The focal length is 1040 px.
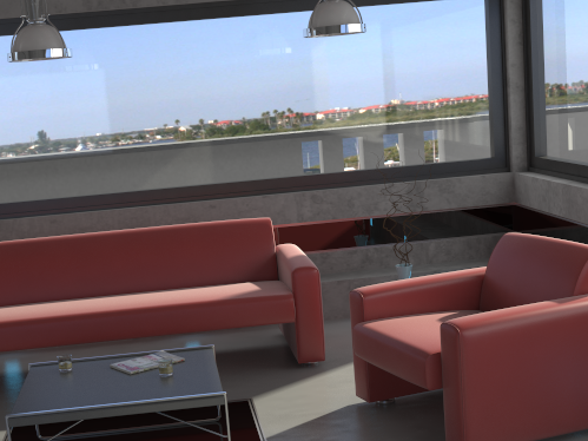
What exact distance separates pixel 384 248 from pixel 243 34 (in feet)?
6.56

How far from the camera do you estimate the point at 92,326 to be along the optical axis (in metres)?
6.40

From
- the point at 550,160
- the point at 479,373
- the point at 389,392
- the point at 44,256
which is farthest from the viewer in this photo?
the point at 550,160

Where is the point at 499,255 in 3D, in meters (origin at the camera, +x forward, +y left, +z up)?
(5.88, -1.14, -0.20)

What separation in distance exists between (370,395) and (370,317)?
17.3 inches

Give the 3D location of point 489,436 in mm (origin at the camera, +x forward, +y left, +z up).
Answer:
(4888, -912, -1011)

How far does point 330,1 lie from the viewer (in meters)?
6.42

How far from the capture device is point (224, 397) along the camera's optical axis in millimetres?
4775

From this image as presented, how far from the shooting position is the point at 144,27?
803 centimetres

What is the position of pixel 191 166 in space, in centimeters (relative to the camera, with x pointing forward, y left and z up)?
(821, 81, 42)

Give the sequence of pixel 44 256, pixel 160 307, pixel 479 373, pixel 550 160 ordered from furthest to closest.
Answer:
pixel 550 160, pixel 44 256, pixel 160 307, pixel 479 373

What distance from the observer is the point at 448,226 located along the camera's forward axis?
8.40 m

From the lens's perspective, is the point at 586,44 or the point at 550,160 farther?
the point at 550,160

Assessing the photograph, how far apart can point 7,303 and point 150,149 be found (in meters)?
1.76

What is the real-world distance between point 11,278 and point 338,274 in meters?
2.57

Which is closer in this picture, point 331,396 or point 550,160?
point 331,396

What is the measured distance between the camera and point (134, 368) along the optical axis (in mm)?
5336

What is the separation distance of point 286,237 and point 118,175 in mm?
1406

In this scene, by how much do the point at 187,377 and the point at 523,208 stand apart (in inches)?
156

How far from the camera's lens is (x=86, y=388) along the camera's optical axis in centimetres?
507

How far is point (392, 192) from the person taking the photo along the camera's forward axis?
27.2ft

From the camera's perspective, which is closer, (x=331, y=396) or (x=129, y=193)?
(x=331, y=396)

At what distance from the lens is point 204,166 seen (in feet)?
27.0
